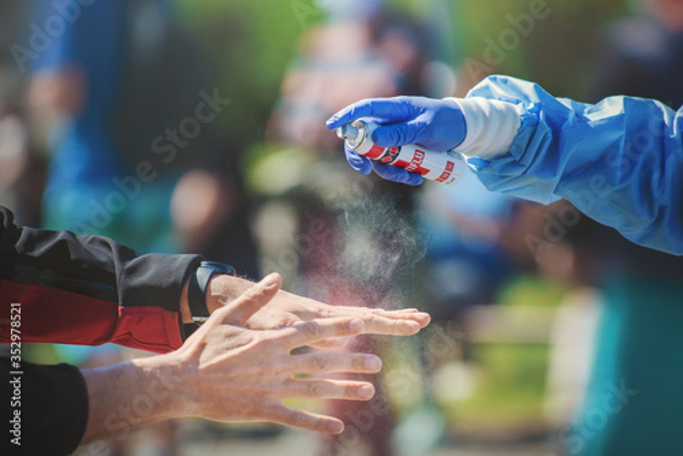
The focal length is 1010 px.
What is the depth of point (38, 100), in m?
0.992
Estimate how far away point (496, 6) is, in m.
1.142
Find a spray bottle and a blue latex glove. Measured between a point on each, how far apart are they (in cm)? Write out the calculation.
Spray bottle: pixel (403, 154), depth: about 93.4 cm
Blue latex glove: pixel (403, 130), depth: about 91.2 cm
Offset across the image: about 2.1 cm
Depth offset = 93.4 - 91.2 = 2.2 cm
Straight-line distance = sqrt(offset across the image^2 + depth offset^2) = sqrt(2.1^2 + 2.2^2) = 3.0 cm
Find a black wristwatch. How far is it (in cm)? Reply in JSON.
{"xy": [201, 292], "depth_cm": 95.8}
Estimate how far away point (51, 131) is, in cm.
100.0
